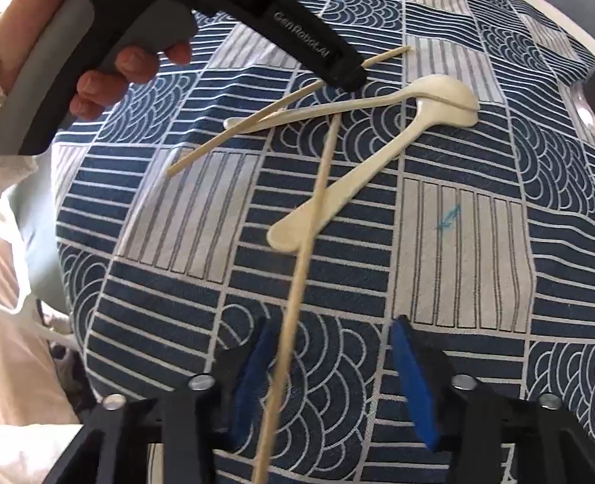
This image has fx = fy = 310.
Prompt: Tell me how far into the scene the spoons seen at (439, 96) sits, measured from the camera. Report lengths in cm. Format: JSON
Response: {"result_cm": 14.4}

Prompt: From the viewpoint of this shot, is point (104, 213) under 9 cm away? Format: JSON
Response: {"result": false}

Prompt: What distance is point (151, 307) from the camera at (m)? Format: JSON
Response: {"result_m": 0.136}

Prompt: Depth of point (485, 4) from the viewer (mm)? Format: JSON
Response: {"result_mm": 226}

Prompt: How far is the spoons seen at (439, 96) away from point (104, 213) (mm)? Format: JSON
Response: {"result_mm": 208}

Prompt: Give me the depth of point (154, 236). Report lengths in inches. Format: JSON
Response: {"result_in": 5.9}

